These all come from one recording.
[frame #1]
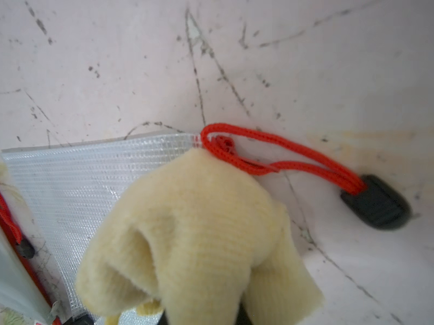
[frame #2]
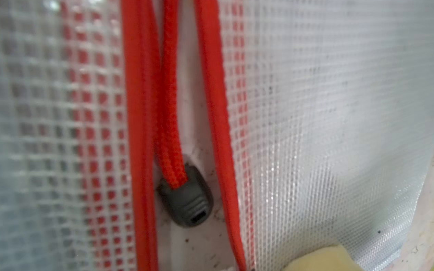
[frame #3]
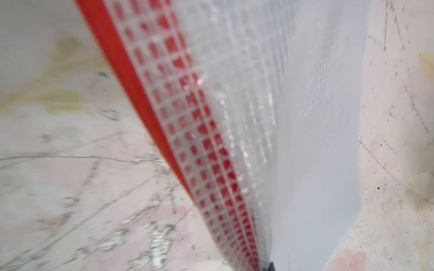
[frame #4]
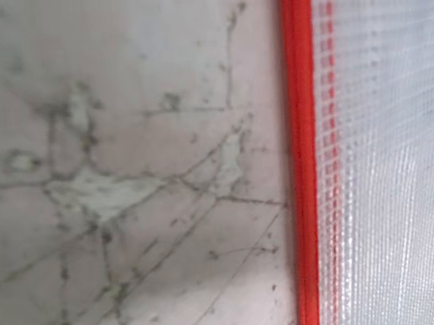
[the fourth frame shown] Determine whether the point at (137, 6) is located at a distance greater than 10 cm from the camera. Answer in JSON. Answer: {"estimate": false}
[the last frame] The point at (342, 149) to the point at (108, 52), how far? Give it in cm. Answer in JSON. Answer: {"estimate_cm": 6.0}
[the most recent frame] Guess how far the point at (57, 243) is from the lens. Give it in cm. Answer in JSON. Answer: {"estimate_cm": 7.8}
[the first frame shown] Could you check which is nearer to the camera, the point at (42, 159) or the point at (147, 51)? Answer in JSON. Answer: {"estimate": "point at (147, 51)"}
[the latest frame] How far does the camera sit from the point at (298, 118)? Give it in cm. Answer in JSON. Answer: {"estimate_cm": 9.8}
